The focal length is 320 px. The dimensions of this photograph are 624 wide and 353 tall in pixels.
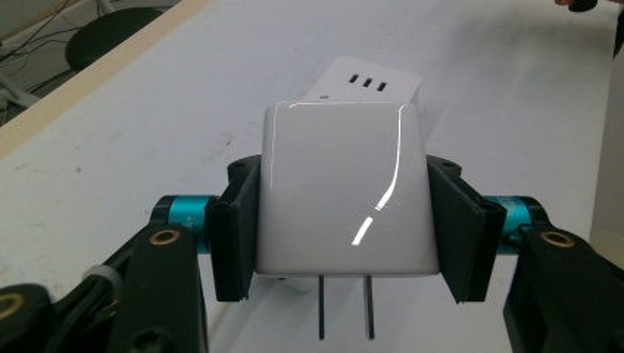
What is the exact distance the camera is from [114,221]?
0.272 metres

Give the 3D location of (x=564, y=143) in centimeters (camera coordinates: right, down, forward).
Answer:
(21.5, -2.8, 27.1)

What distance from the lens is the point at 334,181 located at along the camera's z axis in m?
0.078

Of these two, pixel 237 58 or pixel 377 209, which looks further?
pixel 237 58

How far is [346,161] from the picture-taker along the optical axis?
79 millimetres

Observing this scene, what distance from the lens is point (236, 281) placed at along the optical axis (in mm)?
66

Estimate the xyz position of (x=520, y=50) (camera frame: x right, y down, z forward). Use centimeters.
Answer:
(22.8, -13.8, 34.7)

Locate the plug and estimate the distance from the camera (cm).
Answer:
(342,191), 7.7 cm

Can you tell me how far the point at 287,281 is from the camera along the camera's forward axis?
213 mm

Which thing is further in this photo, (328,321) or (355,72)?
(355,72)

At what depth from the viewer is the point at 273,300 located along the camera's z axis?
220mm

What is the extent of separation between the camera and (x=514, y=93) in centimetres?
31.0

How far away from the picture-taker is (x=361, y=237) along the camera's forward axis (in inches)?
2.90

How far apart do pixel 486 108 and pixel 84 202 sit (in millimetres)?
383

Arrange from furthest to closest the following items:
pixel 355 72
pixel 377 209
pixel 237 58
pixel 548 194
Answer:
pixel 237 58, pixel 355 72, pixel 548 194, pixel 377 209

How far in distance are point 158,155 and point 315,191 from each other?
0.280 meters

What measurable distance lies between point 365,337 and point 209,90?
0.296m

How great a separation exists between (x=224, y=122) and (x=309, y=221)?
0.276 meters
